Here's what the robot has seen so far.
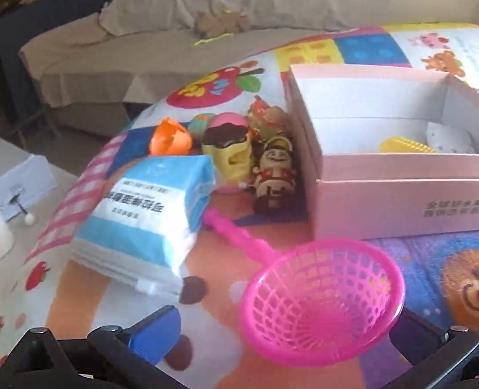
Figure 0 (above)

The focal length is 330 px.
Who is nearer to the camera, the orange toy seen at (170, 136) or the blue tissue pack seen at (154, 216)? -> The blue tissue pack
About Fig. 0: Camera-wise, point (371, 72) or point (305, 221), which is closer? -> Point (305, 221)
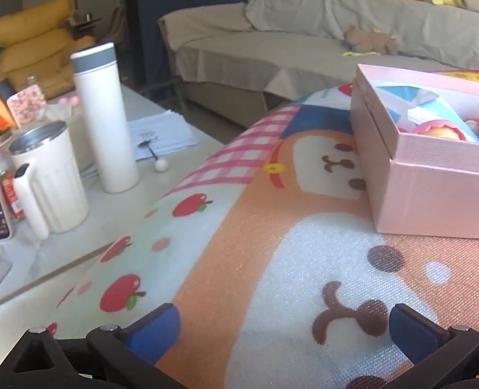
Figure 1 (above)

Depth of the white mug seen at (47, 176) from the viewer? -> 37cm
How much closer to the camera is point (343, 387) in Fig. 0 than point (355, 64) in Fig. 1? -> 91cm
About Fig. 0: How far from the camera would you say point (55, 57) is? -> 167cm
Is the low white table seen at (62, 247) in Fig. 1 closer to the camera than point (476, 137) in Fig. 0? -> No
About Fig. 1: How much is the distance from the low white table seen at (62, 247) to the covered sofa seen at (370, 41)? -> 135cm
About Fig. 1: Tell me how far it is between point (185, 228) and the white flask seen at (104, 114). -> 30cm
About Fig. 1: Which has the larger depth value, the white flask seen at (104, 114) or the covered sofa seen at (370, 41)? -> The covered sofa
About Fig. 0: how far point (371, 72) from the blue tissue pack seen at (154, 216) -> 28cm
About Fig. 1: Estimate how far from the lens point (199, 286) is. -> 17cm
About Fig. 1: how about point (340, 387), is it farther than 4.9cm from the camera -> Yes
